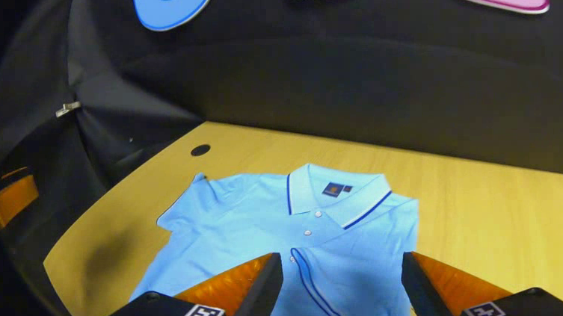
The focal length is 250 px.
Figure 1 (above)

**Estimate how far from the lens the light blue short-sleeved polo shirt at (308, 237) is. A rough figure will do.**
31 cm

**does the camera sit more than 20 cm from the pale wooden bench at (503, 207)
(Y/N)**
Y

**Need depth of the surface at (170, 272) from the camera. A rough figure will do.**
29 cm

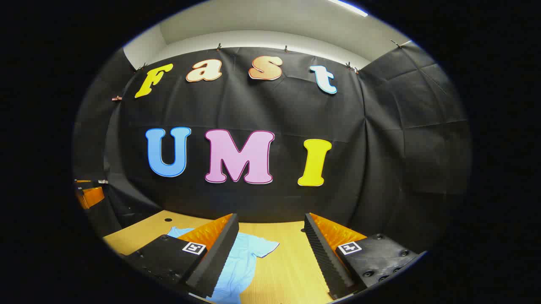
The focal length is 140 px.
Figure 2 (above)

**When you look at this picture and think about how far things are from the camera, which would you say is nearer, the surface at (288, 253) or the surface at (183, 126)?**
The surface at (288, 253)

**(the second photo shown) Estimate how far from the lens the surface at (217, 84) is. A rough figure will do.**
67 cm

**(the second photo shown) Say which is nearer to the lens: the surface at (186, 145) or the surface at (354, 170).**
The surface at (186, 145)

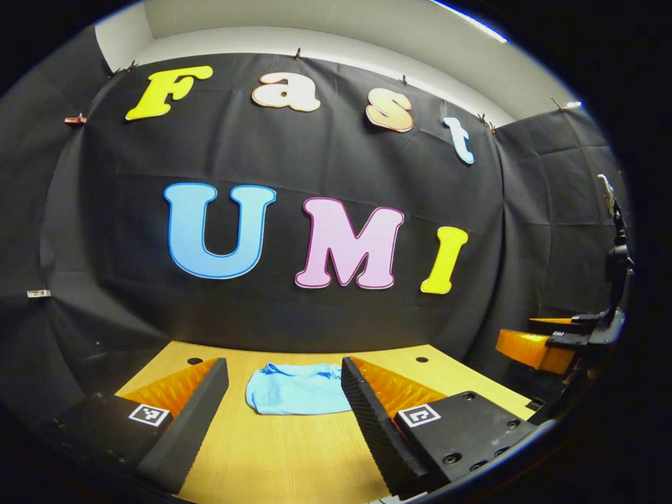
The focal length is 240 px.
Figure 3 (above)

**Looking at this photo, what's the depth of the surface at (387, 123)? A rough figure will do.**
72 cm

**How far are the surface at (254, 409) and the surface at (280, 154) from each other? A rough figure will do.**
80 cm

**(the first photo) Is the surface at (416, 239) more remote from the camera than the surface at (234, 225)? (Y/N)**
N

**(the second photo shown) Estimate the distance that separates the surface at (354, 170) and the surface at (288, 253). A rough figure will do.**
69 cm

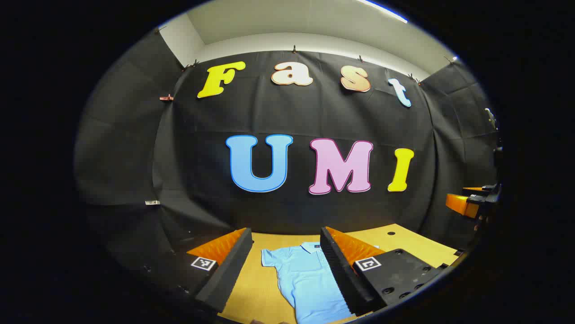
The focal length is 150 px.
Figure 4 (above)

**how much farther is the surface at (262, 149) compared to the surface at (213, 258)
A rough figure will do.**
60 cm

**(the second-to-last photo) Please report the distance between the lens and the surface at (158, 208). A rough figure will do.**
51 cm

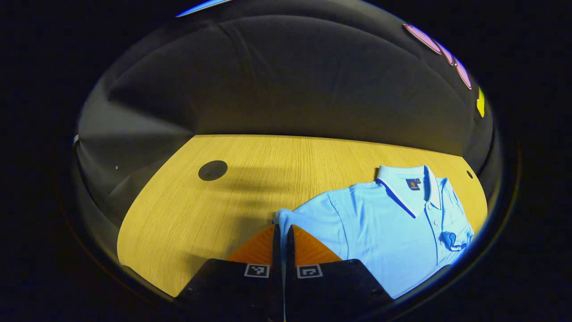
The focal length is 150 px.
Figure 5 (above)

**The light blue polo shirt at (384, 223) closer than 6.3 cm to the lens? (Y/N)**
N

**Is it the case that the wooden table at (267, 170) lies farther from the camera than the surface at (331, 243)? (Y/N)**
Y

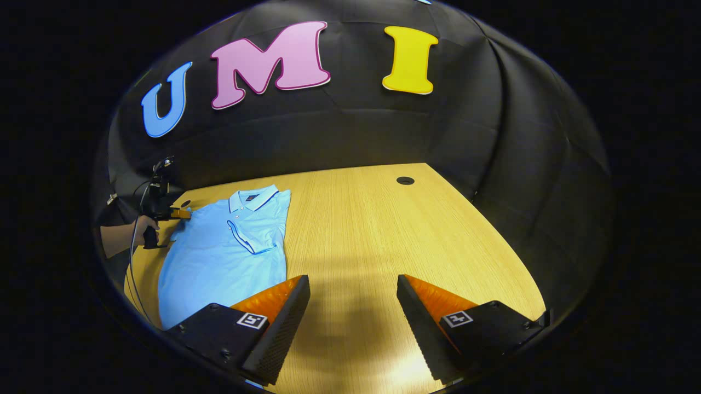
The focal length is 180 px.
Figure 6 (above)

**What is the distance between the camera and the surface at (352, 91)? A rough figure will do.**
40 cm

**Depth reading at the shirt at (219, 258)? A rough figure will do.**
28 cm

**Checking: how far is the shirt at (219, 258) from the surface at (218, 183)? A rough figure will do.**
47 cm

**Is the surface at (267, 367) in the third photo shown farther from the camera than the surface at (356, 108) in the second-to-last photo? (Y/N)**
Y

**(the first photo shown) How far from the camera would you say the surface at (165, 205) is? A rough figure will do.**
45 cm

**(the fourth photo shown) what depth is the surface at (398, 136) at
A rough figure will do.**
66 cm

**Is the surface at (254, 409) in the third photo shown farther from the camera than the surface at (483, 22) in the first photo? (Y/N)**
Y

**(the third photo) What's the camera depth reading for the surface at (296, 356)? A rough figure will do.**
74 cm

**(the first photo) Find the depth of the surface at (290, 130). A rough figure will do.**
55 cm

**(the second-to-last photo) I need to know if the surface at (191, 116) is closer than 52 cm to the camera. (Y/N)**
Y

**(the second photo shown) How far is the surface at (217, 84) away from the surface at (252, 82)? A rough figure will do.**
22 cm

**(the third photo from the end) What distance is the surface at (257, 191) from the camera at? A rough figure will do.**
68 cm

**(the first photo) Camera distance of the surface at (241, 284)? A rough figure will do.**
11 cm

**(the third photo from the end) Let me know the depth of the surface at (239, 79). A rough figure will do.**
68 cm

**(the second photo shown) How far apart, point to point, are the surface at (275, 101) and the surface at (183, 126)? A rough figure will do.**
55 cm

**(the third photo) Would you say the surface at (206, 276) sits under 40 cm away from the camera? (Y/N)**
N

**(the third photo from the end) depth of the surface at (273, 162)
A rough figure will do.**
68 cm

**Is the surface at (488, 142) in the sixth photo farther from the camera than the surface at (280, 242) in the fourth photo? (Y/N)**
N

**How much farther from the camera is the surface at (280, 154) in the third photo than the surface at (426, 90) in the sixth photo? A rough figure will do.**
24 cm

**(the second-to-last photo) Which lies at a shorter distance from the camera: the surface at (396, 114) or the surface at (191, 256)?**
The surface at (191, 256)

